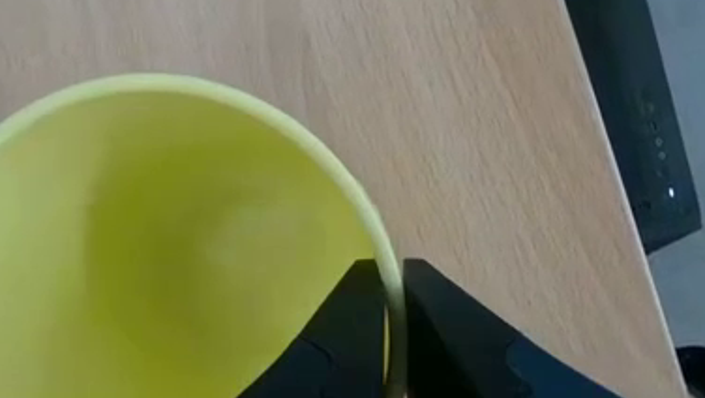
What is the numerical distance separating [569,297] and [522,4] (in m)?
0.091

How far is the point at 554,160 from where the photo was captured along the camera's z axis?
186 millimetres

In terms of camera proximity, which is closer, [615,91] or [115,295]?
[115,295]

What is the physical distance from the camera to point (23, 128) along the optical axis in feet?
0.310

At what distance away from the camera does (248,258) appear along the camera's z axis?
0.141 meters

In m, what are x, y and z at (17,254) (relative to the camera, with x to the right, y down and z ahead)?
(-0.062, 0.010, 0.111)

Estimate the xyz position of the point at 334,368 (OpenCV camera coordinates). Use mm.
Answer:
(-2, 18, 66)

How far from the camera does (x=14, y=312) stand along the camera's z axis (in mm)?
112

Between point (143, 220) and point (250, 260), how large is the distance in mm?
26

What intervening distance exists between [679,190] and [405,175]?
1.825 feet

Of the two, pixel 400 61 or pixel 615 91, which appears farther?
pixel 615 91

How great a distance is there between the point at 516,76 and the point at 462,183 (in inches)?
1.45

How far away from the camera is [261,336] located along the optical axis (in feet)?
0.465

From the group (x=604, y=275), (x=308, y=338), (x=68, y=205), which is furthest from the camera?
(x=604, y=275)

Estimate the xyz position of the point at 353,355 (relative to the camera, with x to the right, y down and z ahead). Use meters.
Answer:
(0.000, 0.018, 0.070)

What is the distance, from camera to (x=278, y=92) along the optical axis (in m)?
0.192

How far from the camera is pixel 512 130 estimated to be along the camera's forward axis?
0.613 ft

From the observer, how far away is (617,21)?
0.631 meters

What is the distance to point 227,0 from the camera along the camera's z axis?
0.193 metres

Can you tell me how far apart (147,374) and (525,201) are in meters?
0.118

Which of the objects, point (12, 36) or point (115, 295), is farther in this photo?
point (12, 36)

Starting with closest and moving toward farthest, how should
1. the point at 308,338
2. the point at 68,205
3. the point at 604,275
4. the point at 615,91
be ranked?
the point at 308,338, the point at 68,205, the point at 604,275, the point at 615,91

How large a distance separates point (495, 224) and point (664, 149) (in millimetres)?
533
